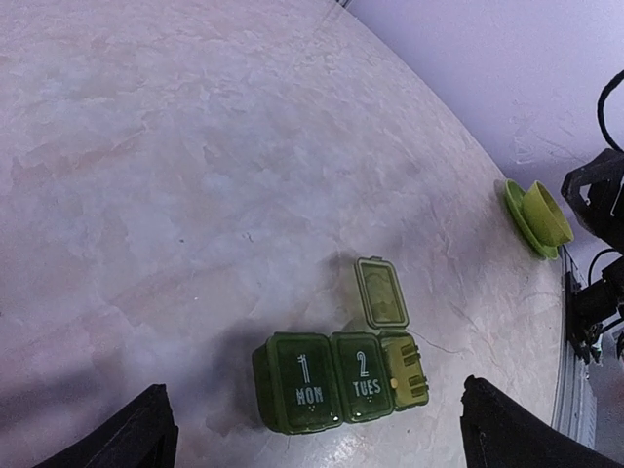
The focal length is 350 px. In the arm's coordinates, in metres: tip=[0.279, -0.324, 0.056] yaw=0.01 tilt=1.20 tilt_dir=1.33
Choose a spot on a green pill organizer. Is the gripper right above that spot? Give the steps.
Green pill organizer: at (317, 382)
Spot straight below the gripper: (278, 415)
Gap right in the picture: about 0.016 m
Gap up in the picture: about 0.014 m
Picture right, in the arm's axes = (cos(yaw), sin(yaw)) = (cos(0.01), sin(0.01)) = (1.000, 0.010)
Picture up, in the arm's axes = (-sin(yaw), cos(yaw)) = (-0.010, 1.000)
Move = gap right * picture right + gap up * picture up = 0.016 * (1.000, 0.010) + 0.014 * (-0.010, 1.000) = (0.016, 0.014) m
New position = tip + move = (0.279, -0.324) + (0.016, 0.014) = (0.295, -0.310) m
Length of the move = sqrt(0.016^2 + 0.014^2) = 0.021 m
Lined up (within 0.02 m)? 0.021 >= 0.02, so no
